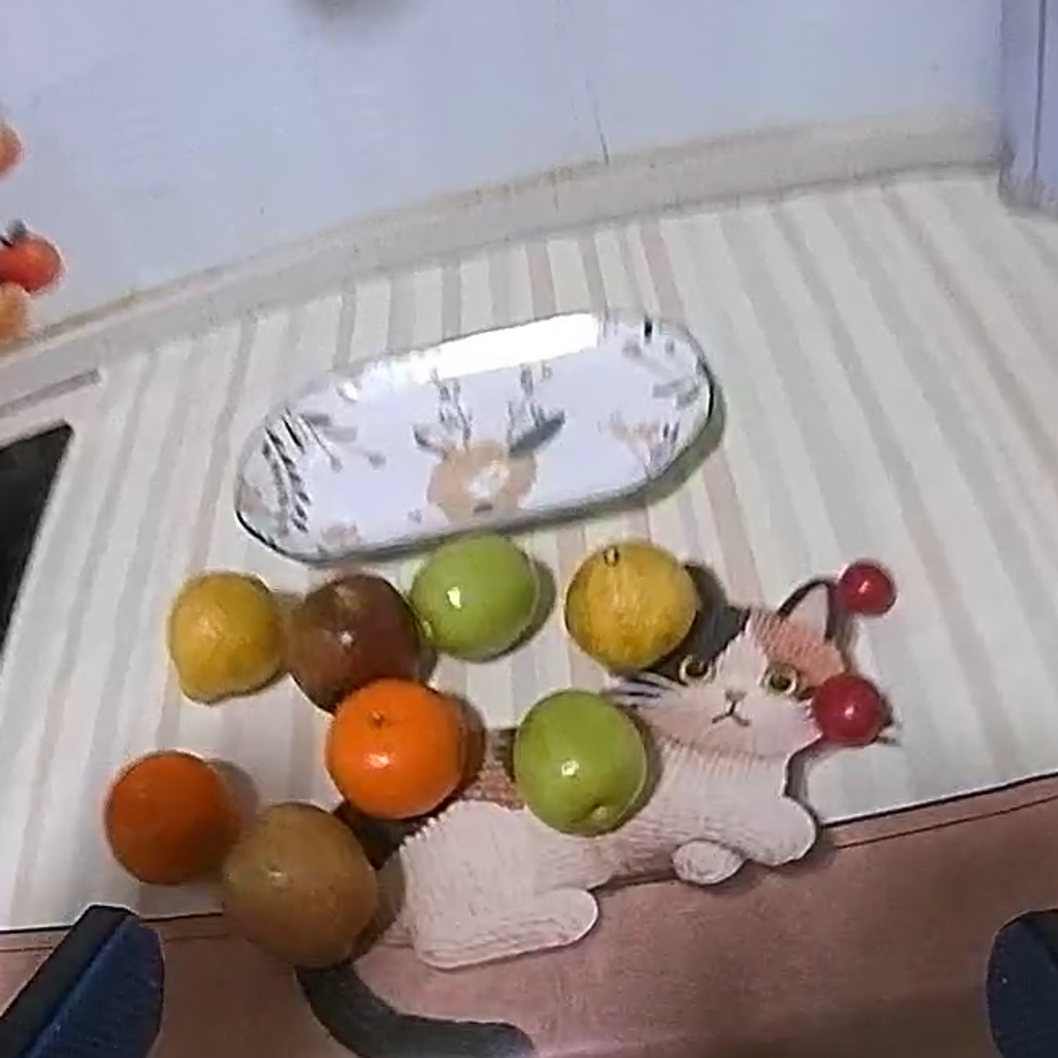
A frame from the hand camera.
Query: Moving the center of a region of interest from the orange at (170, 819) over to the green apple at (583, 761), is the horizontal move to the right or left?
Result: right
Query: Suppose the picture is drawn on a screen starting at its bottom row. Which shows up first, the yellow fruit at (628, 607) or the orange at (170, 819)?
Result: the orange
